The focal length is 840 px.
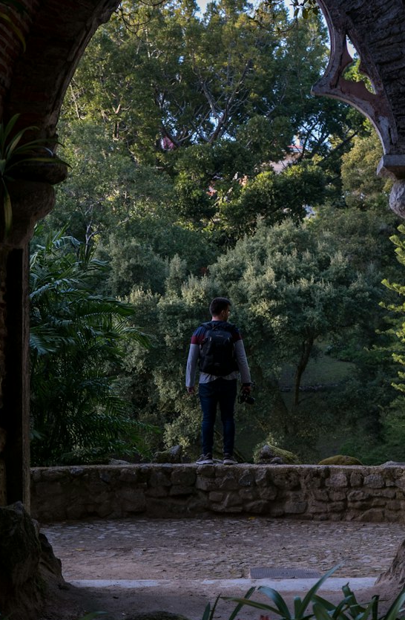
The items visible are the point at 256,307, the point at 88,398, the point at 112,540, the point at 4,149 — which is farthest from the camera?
the point at 256,307

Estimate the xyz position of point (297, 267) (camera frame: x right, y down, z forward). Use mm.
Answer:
(1537, -684, 13507)

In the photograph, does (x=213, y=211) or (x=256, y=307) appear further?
(x=213, y=211)

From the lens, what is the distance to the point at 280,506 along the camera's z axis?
24.7ft

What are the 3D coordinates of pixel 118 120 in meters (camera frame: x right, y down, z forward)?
(-1.75, -3.94, 17.41)

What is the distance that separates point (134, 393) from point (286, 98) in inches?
359

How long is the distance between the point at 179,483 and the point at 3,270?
3946 millimetres

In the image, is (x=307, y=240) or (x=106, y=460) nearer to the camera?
(x=106, y=460)

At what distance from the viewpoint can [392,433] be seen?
13486 millimetres

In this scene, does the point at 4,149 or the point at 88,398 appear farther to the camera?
the point at 88,398

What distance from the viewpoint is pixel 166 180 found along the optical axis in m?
16.0

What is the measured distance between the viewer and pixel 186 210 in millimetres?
16120

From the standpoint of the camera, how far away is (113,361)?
827cm

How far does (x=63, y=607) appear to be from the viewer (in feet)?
12.1

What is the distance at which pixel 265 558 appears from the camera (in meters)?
5.83

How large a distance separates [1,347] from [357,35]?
2311mm

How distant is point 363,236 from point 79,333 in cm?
817

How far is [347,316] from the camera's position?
13.6 meters

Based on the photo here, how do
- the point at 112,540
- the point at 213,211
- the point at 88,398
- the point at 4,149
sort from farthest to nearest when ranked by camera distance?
the point at 213,211
the point at 88,398
the point at 112,540
the point at 4,149

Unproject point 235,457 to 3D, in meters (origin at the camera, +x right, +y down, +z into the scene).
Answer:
(0.34, 1.51, 8.66)

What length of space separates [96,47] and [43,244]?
1042 centimetres

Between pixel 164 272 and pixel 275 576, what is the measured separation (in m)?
9.27

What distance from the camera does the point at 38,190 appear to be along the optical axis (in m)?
4.06
